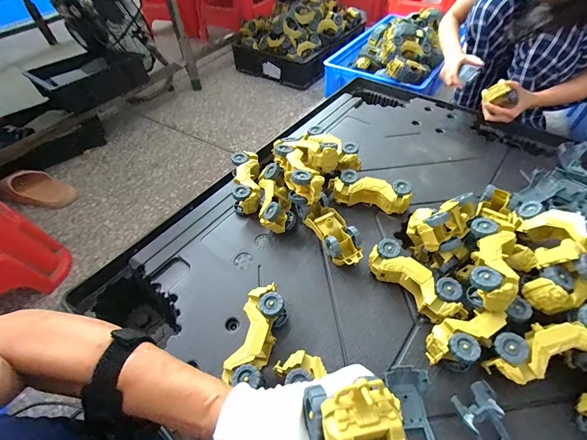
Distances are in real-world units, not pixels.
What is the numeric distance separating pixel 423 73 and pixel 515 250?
714 millimetres

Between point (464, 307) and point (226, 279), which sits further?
point (226, 279)

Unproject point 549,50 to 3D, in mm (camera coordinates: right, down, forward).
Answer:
(582, -385, 673)

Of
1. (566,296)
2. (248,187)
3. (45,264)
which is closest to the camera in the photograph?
(566,296)

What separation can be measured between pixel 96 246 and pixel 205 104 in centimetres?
72.8

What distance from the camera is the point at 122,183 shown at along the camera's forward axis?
1003mm

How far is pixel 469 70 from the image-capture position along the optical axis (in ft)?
2.354

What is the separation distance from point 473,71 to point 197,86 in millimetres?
1117

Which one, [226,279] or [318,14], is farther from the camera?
[318,14]

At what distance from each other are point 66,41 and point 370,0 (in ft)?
6.347

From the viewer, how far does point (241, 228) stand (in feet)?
2.126

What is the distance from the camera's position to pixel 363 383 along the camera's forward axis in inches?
8.06

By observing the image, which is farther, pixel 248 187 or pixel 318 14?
pixel 318 14

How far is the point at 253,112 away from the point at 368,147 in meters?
0.572

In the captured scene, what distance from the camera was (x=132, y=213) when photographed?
90.5 centimetres

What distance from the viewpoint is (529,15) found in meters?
0.677

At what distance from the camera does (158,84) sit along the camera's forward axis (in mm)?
1276

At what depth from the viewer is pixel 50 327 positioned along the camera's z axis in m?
0.280

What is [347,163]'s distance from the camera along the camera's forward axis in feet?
2.269

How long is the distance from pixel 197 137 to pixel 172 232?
22.62 inches

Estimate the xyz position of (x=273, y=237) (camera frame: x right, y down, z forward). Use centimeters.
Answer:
(-4.3, 3.6, 62.9)

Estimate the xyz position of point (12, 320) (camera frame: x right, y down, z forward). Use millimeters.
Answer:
(-259, 93, 277)

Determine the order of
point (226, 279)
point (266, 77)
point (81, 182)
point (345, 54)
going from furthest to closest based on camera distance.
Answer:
point (266, 77) → point (345, 54) → point (81, 182) → point (226, 279)
